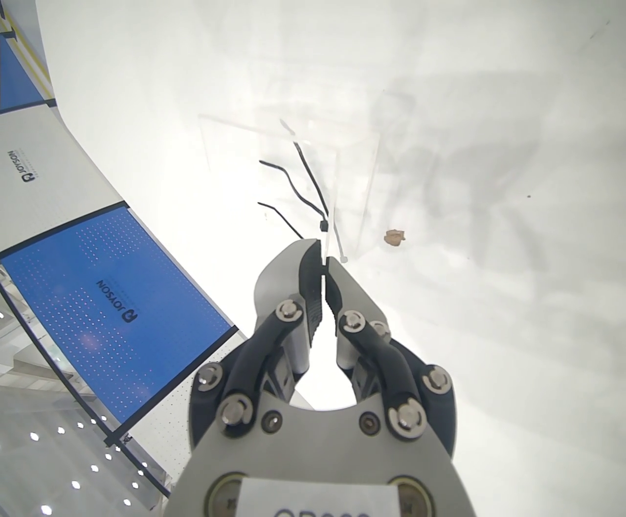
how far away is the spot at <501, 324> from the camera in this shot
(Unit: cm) 13.6cm
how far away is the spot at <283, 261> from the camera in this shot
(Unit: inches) 3.9in
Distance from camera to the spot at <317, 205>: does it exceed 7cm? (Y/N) Y
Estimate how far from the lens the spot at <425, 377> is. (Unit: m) 0.070m
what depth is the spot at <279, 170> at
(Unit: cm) 17.1cm
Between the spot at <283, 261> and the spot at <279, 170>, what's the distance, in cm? 9.9cm
